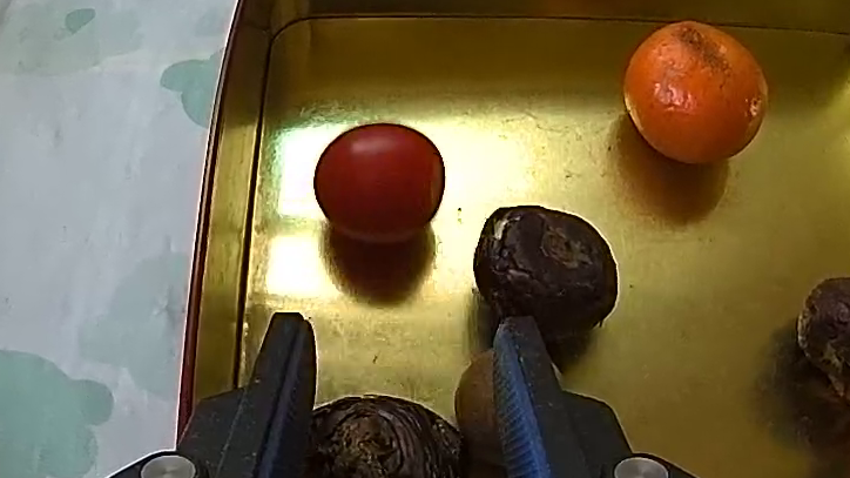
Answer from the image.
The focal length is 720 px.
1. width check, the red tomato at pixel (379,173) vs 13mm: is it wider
yep
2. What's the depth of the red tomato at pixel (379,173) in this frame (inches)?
It's 6.4in away.
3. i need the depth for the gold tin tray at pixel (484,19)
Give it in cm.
Maybe 23.7cm.
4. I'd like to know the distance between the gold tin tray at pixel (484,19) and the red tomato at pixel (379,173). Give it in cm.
Roughly 9.5cm.
